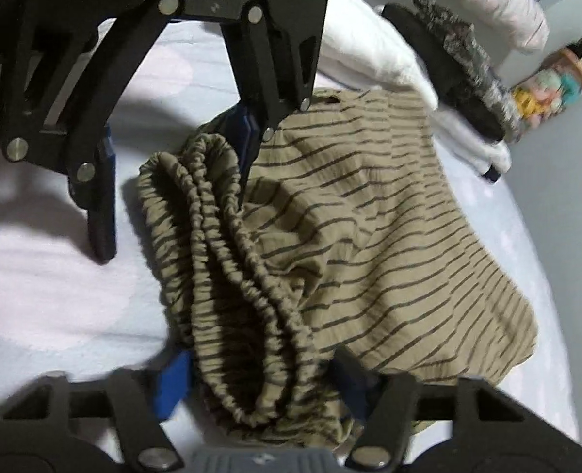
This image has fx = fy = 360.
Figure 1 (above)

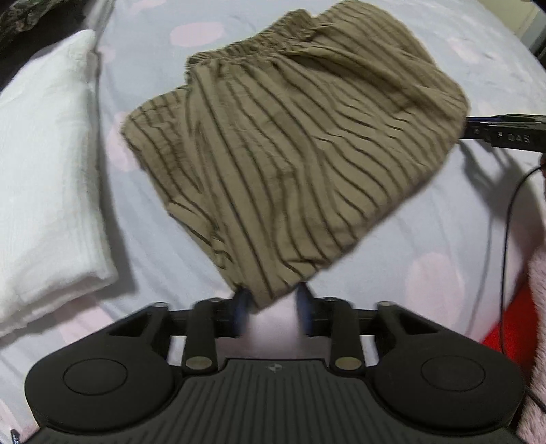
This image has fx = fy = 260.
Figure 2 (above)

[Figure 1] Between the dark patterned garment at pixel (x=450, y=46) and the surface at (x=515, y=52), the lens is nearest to the dark patterned garment at pixel (x=450, y=46).
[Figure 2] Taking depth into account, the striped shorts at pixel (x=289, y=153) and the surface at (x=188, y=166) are 0.073 m apart.
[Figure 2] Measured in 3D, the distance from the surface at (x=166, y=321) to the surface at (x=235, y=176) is 0.104 m.
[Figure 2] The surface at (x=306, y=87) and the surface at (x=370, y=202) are 0.107 m apart.
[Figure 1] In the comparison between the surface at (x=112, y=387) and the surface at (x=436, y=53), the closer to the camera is the surface at (x=112, y=387).
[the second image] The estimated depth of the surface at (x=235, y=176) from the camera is 0.159 m.
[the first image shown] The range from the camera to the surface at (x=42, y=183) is 0.138 m.
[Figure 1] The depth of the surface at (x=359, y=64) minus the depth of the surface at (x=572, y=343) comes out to -0.942 m.
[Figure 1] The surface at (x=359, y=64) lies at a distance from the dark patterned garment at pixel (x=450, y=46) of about 0.198 m.
